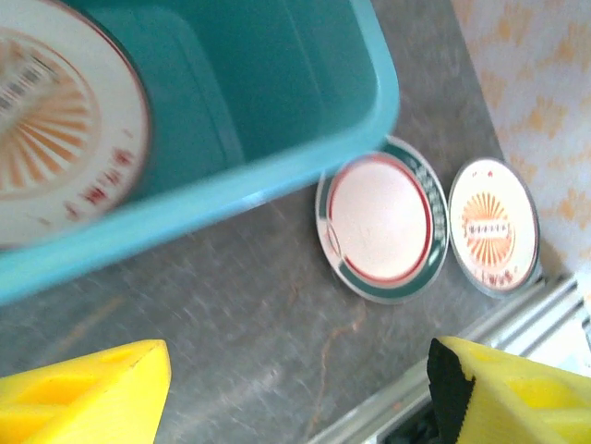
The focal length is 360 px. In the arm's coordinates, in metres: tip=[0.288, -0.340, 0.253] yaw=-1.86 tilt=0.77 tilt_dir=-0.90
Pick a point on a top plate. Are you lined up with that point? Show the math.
Top plate: at (75, 116)
Going straight down, the gripper lands at: (162, 306)
Gap right in the image ≈ -0.071 m
Gap up in the image ≈ 0.136 m
Image right, in the arm's axes = (cos(yaw), sin(yaw)) = (cos(-1.86), sin(-1.86)) = (-0.285, -0.958)
Image up, in the arm's axes = (-sin(yaw), cos(yaw)) = (0.958, -0.285)
Move = gap right · image right + gap up · image up = -0.071 · (-0.285, -0.958) + 0.136 · (0.958, -0.285) = (0.151, 0.029) m
New position = tip + move = (0.288, -0.340) + (0.151, 0.029) = (0.439, -0.311) m
Distance to move = √(0.151² + 0.029²) = 0.154 m
Lined up (within 0.02 m)? 0.154 ≥ 0.02, so no
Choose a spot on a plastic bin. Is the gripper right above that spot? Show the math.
Plastic bin: at (270, 92)
Going straight down, the gripper lands at: (162, 306)
Gap right in the image ≈ 0.060 m
Gap up in the image ≈ 0.163 m
Image right, in the arm's axes = (cos(yaw), sin(yaw)) = (cos(-1.86), sin(-1.86)) = (-0.285, -0.958)
Image up, in the arm's axes = (-sin(yaw), cos(yaw)) = (0.958, -0.285)
Move = gap right · image right + gap up · image up = 0.060 · (-0.285, -0.958) + 0.163 · (0.958, -0.285) = (0.139, -0.104) m
New position = tip + move = (0.288, -0.340) + (0.139, -0.104) = (0.427, -0.444) m
Distance to move = √(0.139² + (-0.104)²) = 0.174 m
Lined up (within 0.02 m)? 0.174 ≥ 0.02, so no
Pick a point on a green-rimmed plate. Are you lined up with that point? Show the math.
Green-rimmed plate: at (382, 222)
Going straight down, the gripper lands at: (162, 306)
Gap right in the image ≈ 0.228 m
Gap up in the image ≈ 0.082 m
Image right, in the arm's axes = (cos(yaw), sin(yaw)) = (cos(-1.86), sin(-1.86)) = (-0.285, -0.958)
Image up, in the arm's axes = (-sin(yaw), cos(yaw)) = (0.958, -0.285)
Move = gap right · image right + gap up · image up = 0.228 · (-0.285, -0.958) + 0.082 · (0.958, -0.285) = (0.014, -0.242) m
New position = tip + move = (0.288, -0.340) + (0.014, -0.242) = (0.302, -0.582) m
Distance to move = √(0.014² + (-0.242)²) = 0.242 m
Lined up (within 0.02 m)? 0.242 ≥ 0.02, so no
